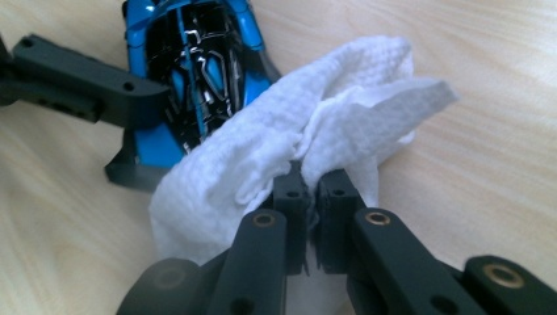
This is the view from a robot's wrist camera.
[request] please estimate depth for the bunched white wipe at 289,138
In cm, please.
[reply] ~8.0 cm.
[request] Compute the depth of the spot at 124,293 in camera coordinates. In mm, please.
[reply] ~106 mm.
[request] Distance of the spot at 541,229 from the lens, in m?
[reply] ~0.097 m.
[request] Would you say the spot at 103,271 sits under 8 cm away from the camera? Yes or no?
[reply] No.
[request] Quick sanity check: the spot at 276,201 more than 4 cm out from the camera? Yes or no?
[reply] Yes.
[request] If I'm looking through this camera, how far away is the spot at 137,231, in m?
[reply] ~0.116 m.
